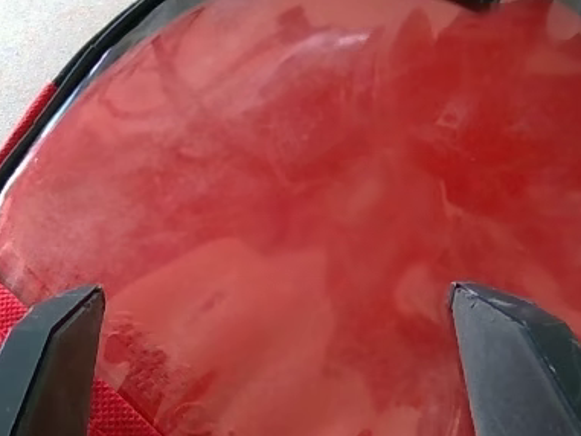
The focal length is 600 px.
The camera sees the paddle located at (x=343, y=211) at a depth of 148 mm.
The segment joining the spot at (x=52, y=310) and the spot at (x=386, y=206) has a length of 82 mm.
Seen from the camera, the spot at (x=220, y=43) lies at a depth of 173 mm.
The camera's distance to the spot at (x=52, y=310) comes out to 99 mm.
